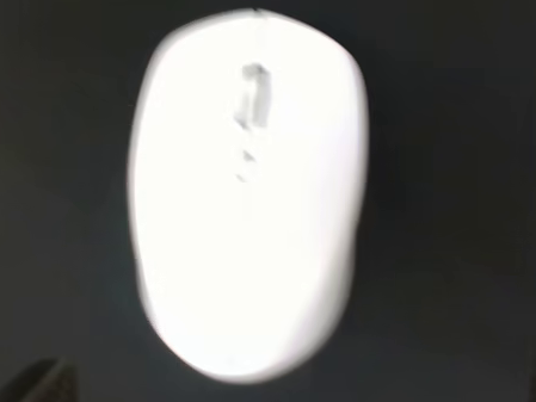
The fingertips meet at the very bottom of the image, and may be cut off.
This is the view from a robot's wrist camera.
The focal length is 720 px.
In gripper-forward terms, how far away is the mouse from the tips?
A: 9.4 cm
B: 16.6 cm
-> A
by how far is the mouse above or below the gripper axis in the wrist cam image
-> up 0.7 cm
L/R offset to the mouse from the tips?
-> left 1.3 cm
